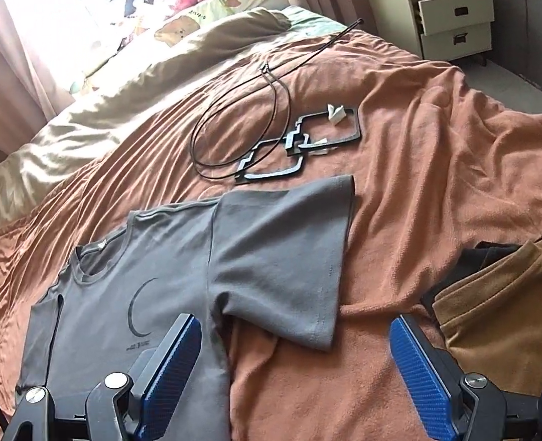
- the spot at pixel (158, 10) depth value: 146.1 cm
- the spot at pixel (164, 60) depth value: 93.2 cm
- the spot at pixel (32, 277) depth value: 60.3 cm
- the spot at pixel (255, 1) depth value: 126.4 cm
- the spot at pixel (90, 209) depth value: 61.7 cm
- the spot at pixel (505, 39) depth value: 97.2 cm
